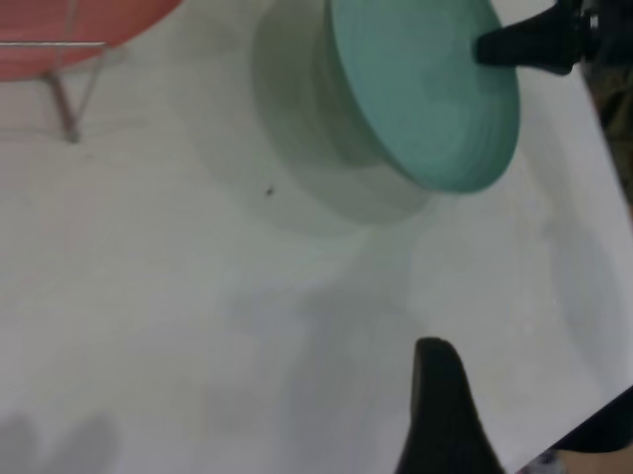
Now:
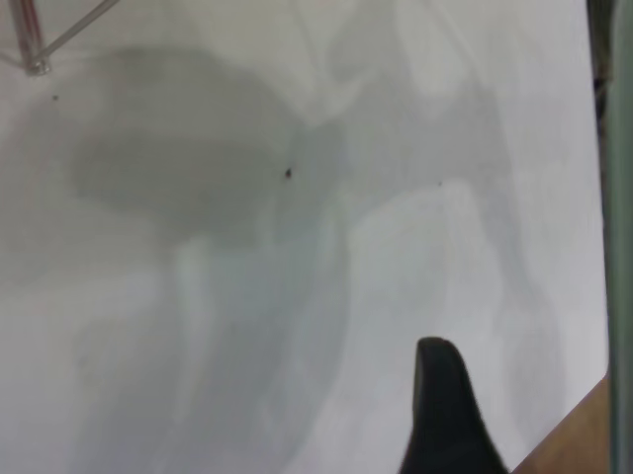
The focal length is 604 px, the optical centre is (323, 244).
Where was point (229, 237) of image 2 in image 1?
[235, 239]
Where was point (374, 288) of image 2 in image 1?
[372, 276]
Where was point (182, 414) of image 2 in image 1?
[213, 367]
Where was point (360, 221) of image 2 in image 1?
[350, 224]
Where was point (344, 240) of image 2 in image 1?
[337, 239]
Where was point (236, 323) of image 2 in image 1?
[249, 302]
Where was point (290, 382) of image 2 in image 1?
[303, 348]
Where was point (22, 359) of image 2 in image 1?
[90, 324]
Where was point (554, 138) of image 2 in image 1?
[547, 144]
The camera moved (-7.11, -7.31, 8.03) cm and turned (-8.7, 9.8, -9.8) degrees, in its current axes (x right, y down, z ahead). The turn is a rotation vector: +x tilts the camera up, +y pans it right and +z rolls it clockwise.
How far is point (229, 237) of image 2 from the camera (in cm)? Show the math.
Match in image 1: (235, 239)
Lens distortion: small
Corrected for the turn = (235, 239) rotated by (8.7, -9.8, 9.8) degrees = (134, 120)
Disparity in y = 120 - 237 = -117 px
Pixels from centre = 120 - 244 = -124 px
Depth = (focal length * move down - pixels from centre * move ahead) / disparity = (604 * (-7.31) - (-124) * 8.03) / (-117) = (-4415.24 - (-995.72)) / (-117) = -3419.52 / (-117) = 29.2 cm
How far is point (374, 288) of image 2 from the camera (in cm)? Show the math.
Match in image 1: (372, 276)
Lens distortion: small
Corrected for the turn = (372, 276) rotated by (8.7, -9.8, 9.8) degrees = (270, 183)
Disparity in y = 183 - 288 = -105 px
Pixels from centre = 183 - 244 = -61 px
Depth = (focal length * move down - pixels from centre * move ahead) / disparity = (604 * (-7.31) - (-61) * 8.03) / (-105) = (-4415.24 - (-489.83)) / (-105) = -3925.41 / (-105) = 37.4 cm
